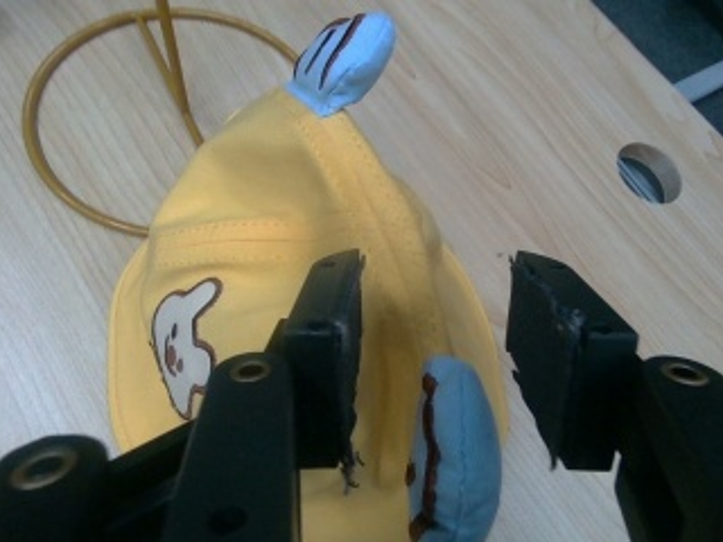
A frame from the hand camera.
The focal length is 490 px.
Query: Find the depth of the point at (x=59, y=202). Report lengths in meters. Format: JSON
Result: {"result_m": 0.254}
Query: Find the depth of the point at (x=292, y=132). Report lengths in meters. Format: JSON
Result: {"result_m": 0.132}
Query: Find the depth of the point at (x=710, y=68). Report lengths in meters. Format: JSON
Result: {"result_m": 1.295}
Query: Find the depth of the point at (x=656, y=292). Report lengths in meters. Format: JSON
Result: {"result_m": 0.293}
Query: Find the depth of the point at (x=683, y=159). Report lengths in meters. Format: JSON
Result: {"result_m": 0.340}
